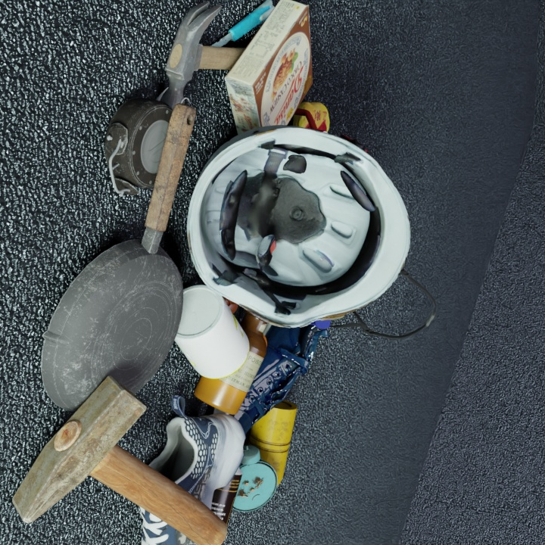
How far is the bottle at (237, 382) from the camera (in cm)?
97.5
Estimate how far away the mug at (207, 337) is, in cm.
89.2
